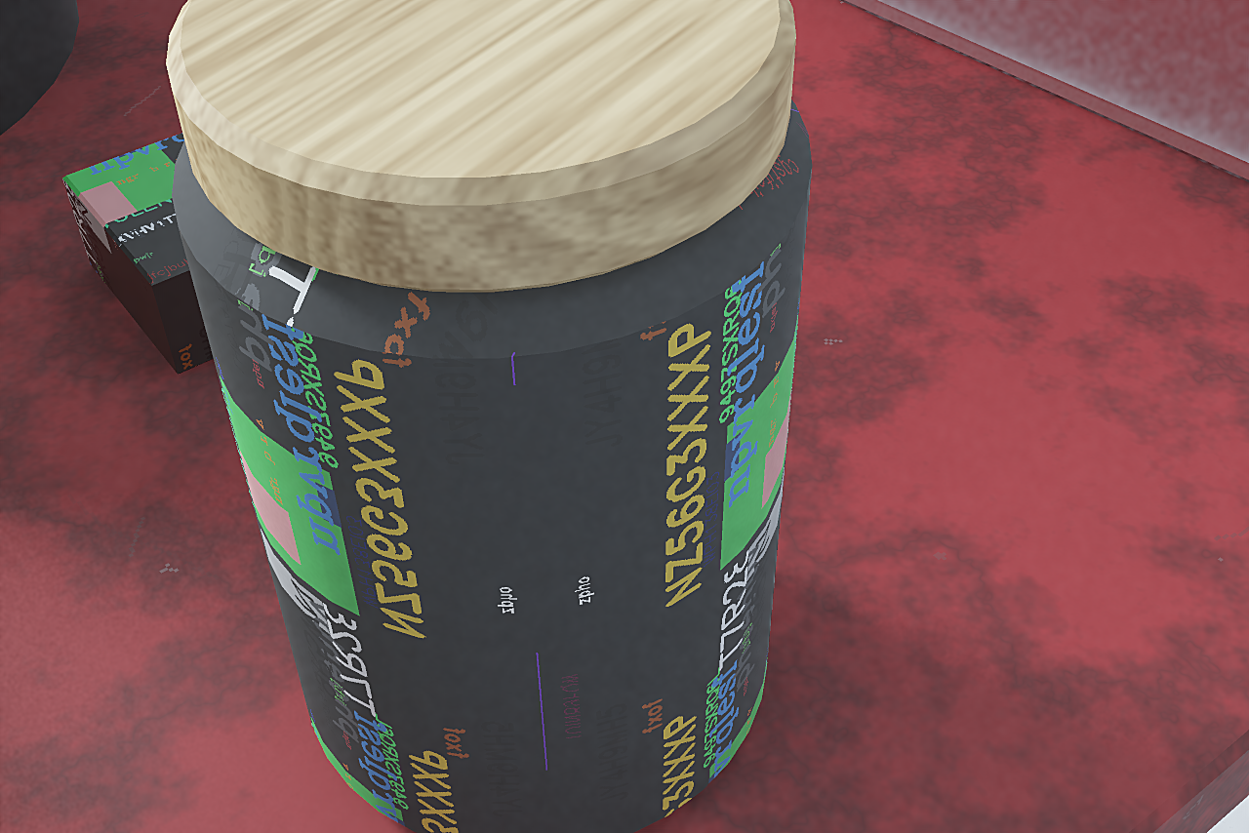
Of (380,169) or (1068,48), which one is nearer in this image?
(380,169)

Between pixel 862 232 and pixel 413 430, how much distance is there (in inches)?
8.23

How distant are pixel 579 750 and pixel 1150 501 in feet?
0.46

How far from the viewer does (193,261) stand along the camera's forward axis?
17.9 cm

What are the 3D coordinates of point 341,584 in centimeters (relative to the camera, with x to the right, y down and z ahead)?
(-3.8, 2.2, 19.9)

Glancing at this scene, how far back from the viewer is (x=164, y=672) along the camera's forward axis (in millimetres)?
269

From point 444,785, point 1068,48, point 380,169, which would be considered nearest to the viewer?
point 380,169

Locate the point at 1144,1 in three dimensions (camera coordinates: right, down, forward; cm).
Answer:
(11.5, -9.2, 33.3)

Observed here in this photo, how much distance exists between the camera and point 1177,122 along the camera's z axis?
1.223ft

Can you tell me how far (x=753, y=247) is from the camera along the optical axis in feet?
0.57

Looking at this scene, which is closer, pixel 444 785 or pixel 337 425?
pixel 337 425

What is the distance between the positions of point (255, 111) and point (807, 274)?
203mm

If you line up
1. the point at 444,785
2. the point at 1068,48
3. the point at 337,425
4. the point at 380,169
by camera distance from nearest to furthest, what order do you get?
the point at 380,169
the point at 337,425
the point at 444,785
the point at 1068,48

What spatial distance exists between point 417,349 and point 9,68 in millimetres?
277

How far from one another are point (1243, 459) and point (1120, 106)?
0.12 m

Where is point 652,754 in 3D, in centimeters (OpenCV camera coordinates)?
(0.4, 5.1, 22.5)

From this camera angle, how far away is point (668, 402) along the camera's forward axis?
6.95 inches

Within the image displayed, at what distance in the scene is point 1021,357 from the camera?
1.072ft

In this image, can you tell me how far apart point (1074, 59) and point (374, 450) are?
0.27 m

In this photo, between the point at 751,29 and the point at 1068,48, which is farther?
the point at 1068,48

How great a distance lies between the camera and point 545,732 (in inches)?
8.37

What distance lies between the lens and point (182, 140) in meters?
0.34

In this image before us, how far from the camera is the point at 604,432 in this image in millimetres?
175
